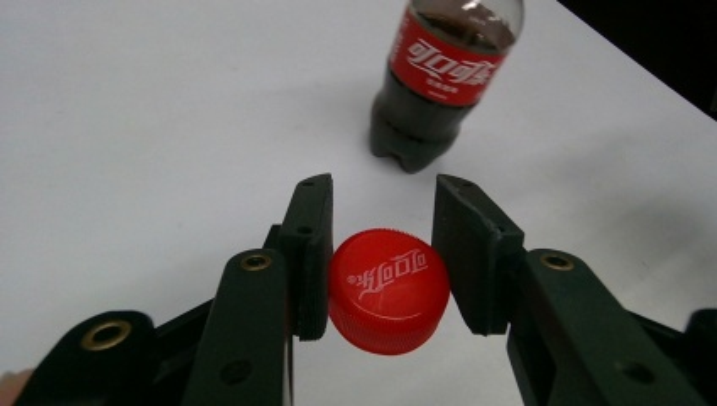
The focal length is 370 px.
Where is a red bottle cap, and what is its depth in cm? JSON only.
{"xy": [388, 291], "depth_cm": 8.9}
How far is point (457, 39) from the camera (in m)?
0.180
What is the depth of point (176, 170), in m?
0.214
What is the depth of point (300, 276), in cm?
8.1
